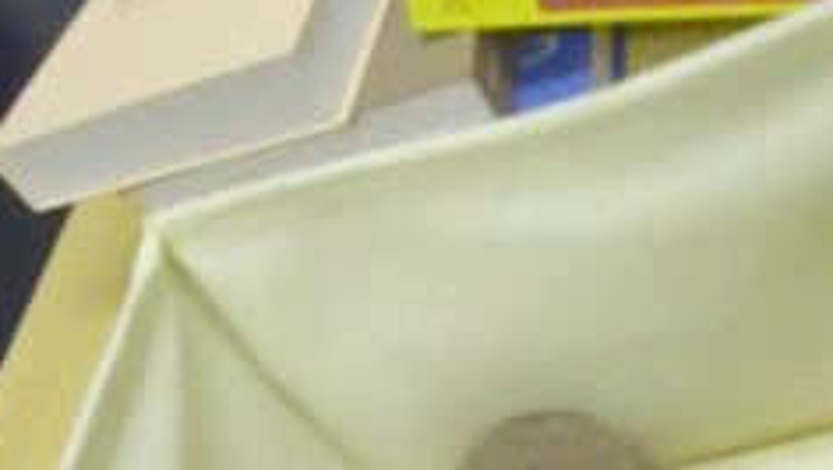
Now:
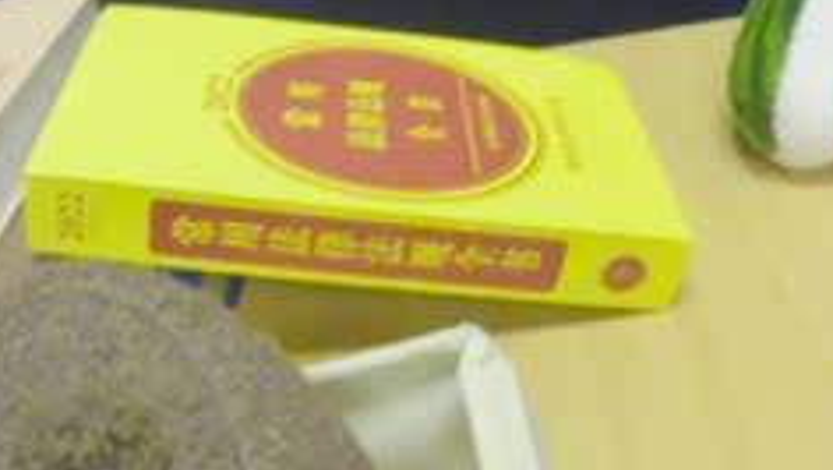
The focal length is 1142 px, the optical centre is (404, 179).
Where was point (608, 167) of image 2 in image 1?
out of view
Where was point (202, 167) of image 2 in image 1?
out of view
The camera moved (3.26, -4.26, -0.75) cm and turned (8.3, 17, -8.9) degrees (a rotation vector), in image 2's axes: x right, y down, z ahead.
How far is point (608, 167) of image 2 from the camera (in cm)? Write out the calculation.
In image 1: out of view, so can't triangulate
Estimated depth ≈ 48.3 cm
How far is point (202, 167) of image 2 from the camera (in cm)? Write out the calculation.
In image 1: out of view, so can't triangulate
Estimated depth ≈ 43.1 cm
